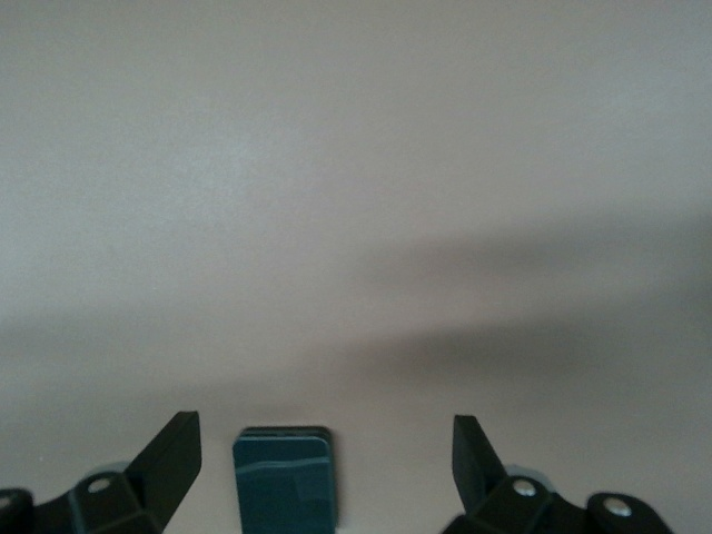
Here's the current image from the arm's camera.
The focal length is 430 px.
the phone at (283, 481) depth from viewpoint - 0.315 m
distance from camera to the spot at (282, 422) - 0.325 m
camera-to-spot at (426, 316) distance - 0.306 m
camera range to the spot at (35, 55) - 0.298 m
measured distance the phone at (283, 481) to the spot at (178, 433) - 0.211 m
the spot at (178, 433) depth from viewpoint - 0.132 m
